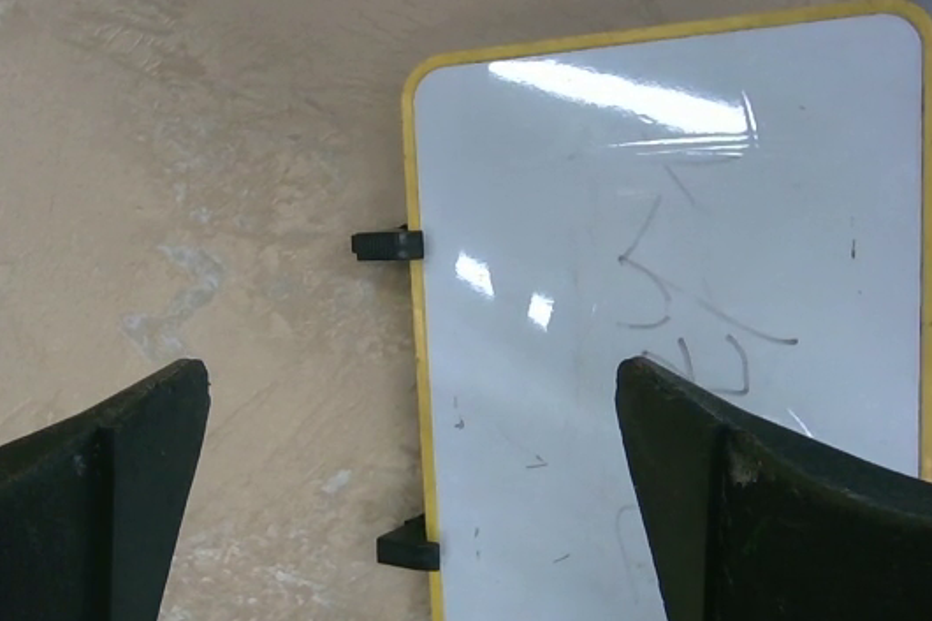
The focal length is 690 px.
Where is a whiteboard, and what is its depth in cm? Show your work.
Location: (695, 196)
Endpoints: (421, 368), (922, 341)
Size in the image = √((922 − 421)² + (368 − 341)²) = 502 px
Real size ≈ 20.4 cm
Distance from the camera = focal length × real size / size in the image = 690 × 20.4 / 502 = 28.0 cm
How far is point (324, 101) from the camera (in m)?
0.332
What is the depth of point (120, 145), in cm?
30.6
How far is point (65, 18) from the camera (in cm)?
29.7
